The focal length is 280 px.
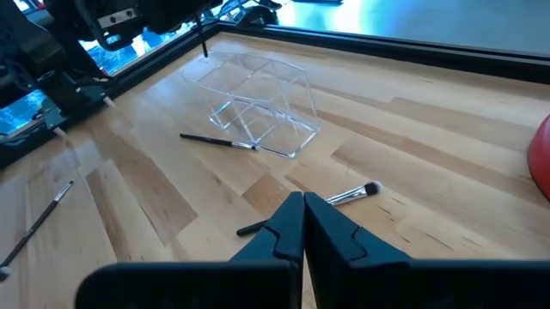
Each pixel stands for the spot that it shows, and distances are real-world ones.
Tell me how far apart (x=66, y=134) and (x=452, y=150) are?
25.50 inches

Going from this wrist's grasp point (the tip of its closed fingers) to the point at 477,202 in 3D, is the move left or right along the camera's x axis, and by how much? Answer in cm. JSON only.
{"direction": "right", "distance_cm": 14.0}

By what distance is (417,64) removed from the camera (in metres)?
0.35

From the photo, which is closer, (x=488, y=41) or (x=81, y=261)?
(x=81, y=261)

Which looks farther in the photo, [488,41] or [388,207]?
[488,41]

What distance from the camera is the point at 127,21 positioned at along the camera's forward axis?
0.30 meters

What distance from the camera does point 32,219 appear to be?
1.235 feet

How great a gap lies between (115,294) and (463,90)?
13.85 inches

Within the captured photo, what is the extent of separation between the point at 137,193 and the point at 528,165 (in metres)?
0.40

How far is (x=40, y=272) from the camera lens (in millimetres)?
301

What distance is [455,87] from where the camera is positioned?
302mm

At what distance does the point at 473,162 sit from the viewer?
23.4 cm

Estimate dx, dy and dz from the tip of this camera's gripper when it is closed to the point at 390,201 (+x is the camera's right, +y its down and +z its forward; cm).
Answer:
(8.2, 2.0, 12.4)

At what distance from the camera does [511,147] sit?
0.23m

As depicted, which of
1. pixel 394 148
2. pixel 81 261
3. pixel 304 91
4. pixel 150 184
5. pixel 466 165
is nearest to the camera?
pixel 466 165

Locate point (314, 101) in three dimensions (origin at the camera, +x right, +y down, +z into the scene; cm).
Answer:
(4.6, -7.0, 36.5)

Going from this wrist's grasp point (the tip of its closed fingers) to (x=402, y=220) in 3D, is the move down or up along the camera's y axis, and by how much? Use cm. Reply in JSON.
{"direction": "down", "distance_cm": 3.3}

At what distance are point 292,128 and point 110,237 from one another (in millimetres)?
241

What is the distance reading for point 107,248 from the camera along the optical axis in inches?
11.63

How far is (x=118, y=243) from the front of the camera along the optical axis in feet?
0.97

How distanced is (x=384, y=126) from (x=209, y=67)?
39.0 cm

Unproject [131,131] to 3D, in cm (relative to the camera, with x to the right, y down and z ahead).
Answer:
(-25.0, -4.0, 46.5)

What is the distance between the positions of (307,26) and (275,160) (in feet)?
1.12

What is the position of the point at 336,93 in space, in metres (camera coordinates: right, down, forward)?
(0.073, -0.080, 0.362)

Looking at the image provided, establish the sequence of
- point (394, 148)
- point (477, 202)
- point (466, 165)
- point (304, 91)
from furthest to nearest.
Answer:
point (304, 91) > point (394, 148) > point (466, 165) > point (477, 202)

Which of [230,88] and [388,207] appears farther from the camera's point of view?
[230,88]

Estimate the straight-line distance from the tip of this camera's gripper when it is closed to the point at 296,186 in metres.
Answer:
0.17
